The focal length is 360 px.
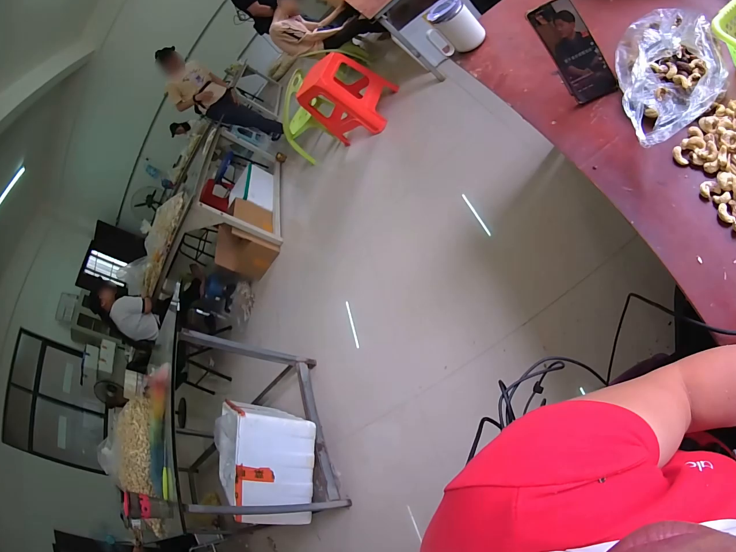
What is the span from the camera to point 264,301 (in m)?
2.409

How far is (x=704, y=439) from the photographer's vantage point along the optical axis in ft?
0.738

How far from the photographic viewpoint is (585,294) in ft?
2.683

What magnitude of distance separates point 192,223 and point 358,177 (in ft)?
3.743

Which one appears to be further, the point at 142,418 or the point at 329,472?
the point at 329,472

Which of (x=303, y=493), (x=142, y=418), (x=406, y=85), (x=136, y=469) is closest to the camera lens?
(x=136, y=469)

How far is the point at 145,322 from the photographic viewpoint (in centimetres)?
219.1

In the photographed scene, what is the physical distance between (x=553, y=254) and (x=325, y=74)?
1475 millimetres

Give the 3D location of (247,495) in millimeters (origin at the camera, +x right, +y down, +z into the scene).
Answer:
(-493, 822, 1109)

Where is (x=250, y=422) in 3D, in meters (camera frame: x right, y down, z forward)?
(-0.462, 0.549, 1.214)

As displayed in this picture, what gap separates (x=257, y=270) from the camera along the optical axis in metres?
2.524

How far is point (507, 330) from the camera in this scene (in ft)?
3.267

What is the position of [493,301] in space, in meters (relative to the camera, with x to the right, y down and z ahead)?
(0.394, 0.083, 1.067)

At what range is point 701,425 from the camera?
0.194 m

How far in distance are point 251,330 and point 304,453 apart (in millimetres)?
1358

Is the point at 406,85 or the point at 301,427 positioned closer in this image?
the point at 301,427

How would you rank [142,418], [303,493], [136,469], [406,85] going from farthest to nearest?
[406,85], [303,493], [142,418], [136,469]

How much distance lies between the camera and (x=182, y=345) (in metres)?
2.273

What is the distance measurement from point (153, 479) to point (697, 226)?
4.989ft

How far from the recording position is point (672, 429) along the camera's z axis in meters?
0.157

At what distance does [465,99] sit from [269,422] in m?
1.655

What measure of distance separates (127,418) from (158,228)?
1948 mm

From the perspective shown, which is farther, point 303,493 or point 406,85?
point 406,85
